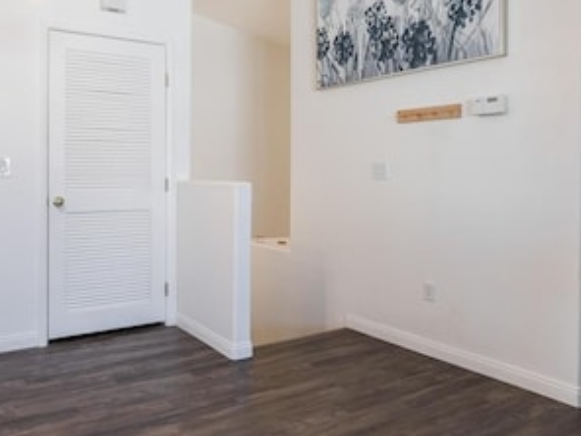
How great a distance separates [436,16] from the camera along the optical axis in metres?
3.25

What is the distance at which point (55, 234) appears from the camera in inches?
133

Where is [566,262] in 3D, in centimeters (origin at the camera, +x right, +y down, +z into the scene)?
(139, 21, 286)

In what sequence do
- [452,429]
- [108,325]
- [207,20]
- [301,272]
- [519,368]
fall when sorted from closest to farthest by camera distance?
[452,429]
[519,368]
[108,325]
[301,272]
[207,20]

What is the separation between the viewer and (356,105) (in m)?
3.91

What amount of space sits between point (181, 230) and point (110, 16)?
5.34 ft

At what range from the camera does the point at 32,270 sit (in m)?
3.32

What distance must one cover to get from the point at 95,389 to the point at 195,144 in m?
3.49

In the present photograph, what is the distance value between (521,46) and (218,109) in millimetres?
3706

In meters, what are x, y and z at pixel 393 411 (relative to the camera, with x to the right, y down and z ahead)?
(0.48, 0.92, 2.70)

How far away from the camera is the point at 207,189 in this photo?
11.5 feet

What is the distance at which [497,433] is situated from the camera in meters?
2.53

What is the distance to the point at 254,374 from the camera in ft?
10.1

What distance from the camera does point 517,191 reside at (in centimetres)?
302

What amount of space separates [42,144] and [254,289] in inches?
111

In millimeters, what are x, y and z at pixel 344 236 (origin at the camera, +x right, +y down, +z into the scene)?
(393, 123, 4127)

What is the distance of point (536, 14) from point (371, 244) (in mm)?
1809

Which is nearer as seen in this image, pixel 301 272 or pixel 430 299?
pixel 430 299

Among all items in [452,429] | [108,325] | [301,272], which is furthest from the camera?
[301,272]

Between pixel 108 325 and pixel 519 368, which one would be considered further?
pixel 108 325

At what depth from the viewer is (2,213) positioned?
317cm

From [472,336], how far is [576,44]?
1718mm

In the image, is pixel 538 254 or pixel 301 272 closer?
pixel 538 254
